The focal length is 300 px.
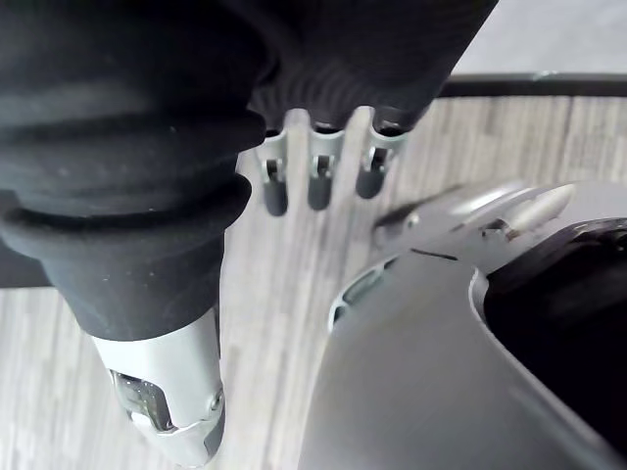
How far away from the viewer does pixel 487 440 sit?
0.083 m

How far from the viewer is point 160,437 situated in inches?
3.51

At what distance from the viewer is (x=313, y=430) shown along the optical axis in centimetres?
9.5

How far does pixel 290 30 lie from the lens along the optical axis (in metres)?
0.062

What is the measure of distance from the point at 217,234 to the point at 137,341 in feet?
0.103

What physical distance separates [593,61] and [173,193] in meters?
0.587

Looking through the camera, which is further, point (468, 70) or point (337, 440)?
point (468, 70)

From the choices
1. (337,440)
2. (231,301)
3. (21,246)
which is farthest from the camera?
(231,301)

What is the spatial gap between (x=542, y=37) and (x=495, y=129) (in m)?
0.176

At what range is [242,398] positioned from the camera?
2.250ft

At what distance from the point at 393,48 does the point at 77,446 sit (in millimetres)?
1242

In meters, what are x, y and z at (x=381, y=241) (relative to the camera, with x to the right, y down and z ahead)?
(0.153, -0.010, 0.593)

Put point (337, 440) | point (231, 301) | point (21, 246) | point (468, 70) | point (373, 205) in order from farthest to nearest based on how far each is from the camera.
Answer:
point (231, 301) → point (373, 205) → point (468, 70) → point (337, 440) → point (21, 246)

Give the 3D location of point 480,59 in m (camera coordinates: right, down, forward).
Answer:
(0.262, -0.280, 0.441)

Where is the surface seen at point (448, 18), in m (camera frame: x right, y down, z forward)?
(0.033, -0.053, 0.068)

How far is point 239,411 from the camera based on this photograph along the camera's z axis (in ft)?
2.254

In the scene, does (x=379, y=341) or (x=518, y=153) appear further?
(x=518, y=153)

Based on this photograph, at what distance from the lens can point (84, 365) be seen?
2.874 feet

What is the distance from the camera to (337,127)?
133 millimetres

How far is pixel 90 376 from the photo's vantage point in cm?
86.5

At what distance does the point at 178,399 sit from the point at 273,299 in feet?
1.958

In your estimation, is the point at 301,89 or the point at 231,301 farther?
the point at 231,301

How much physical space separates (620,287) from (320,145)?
148 mm
